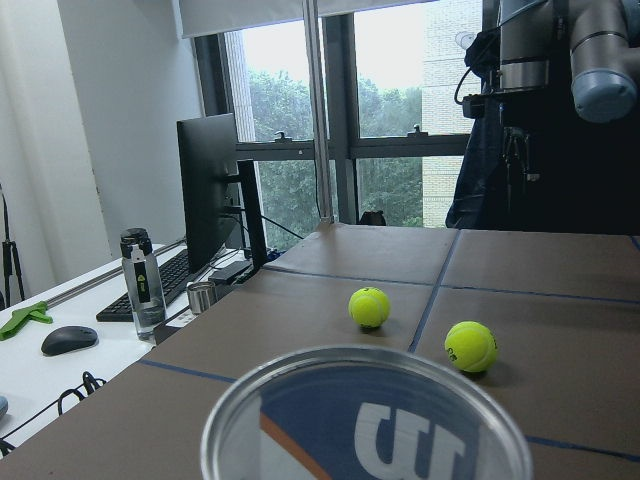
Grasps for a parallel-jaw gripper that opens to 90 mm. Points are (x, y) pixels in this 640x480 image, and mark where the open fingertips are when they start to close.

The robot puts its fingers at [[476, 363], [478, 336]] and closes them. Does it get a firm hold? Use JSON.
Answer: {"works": true}

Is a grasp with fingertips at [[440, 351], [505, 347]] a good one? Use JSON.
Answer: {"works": true}

